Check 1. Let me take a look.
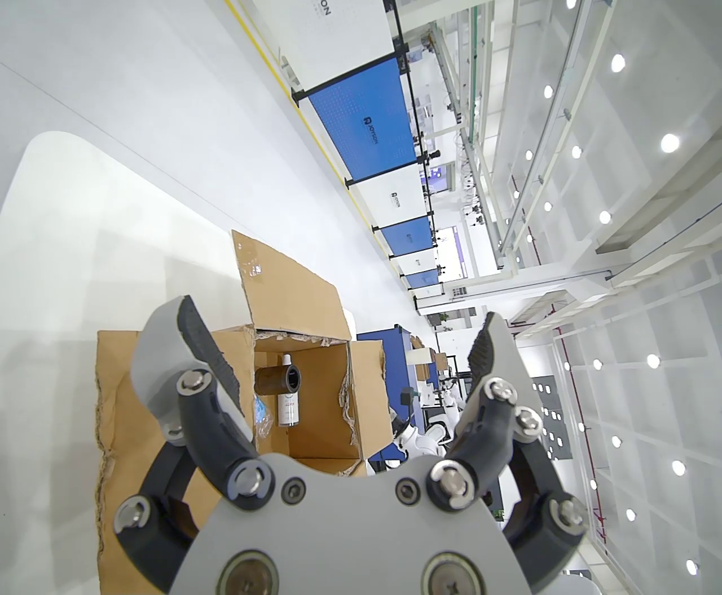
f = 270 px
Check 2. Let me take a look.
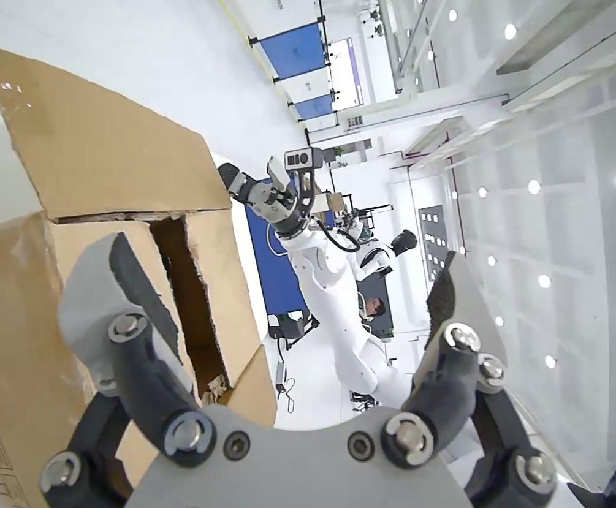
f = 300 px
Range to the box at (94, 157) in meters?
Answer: roughly 0.21 metres
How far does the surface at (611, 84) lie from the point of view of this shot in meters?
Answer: roughly 4.63 metres
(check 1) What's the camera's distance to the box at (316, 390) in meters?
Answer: roughly 0.57 metres
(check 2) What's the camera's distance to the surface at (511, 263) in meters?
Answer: roughly 8.08 metres
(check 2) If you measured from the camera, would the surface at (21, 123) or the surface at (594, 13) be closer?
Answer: the surface at (21, 123)
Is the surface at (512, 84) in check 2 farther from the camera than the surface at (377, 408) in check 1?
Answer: yes
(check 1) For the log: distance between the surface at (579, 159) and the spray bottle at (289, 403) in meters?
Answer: roughly 7.22 metres
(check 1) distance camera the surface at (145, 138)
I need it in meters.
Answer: roughly 1.10 metres
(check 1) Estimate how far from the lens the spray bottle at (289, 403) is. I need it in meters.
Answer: roughly 0.53 metres
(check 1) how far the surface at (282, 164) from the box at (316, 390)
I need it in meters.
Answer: roughly 2.16 metres
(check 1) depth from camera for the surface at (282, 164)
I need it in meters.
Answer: roughly 2.20 metres
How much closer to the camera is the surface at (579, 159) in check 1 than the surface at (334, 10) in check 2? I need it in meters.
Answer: 1.43 metres
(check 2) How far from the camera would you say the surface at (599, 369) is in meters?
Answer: roughly 5.86 metres
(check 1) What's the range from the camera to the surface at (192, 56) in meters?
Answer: roughly 1.42 metres
